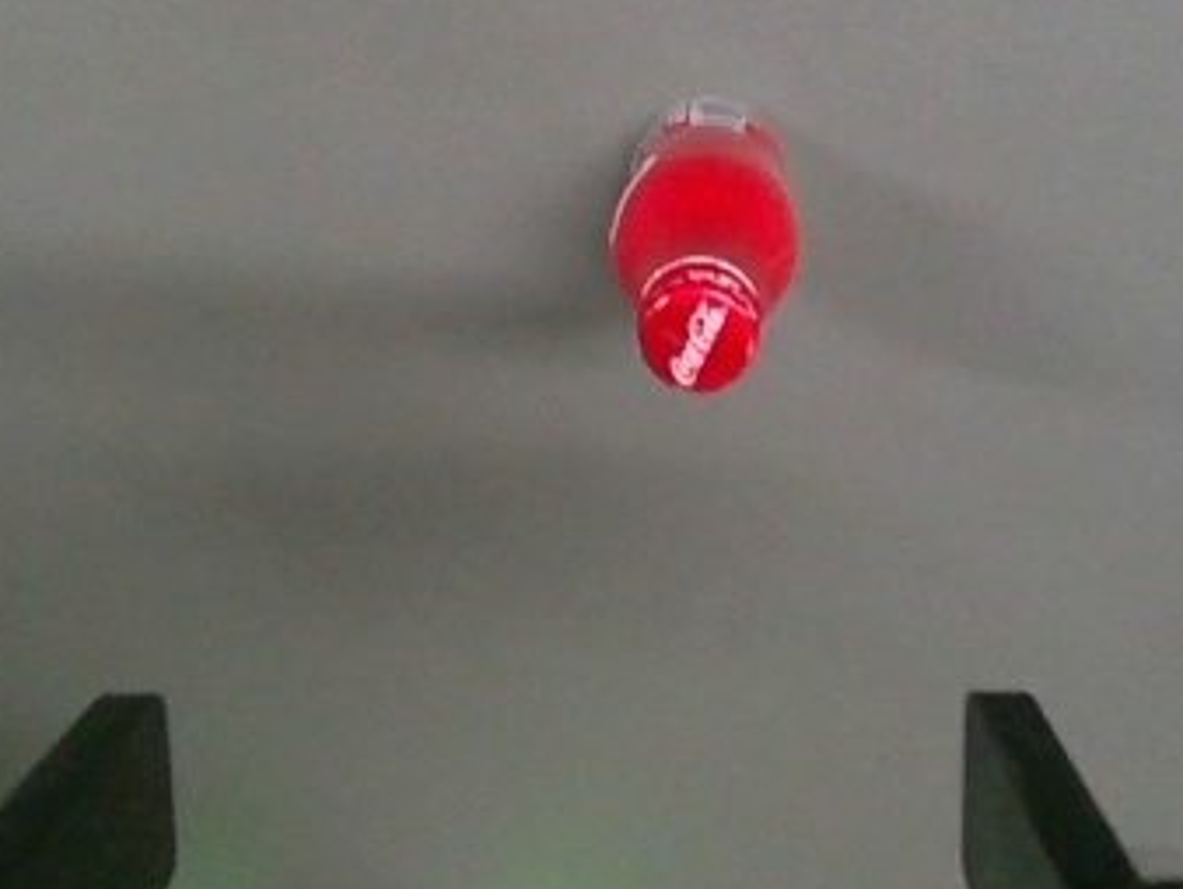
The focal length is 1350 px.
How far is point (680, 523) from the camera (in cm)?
50.8
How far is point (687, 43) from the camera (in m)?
0.460
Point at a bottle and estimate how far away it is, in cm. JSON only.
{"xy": [701, 229], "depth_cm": 32.6}
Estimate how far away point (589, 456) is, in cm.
50.2
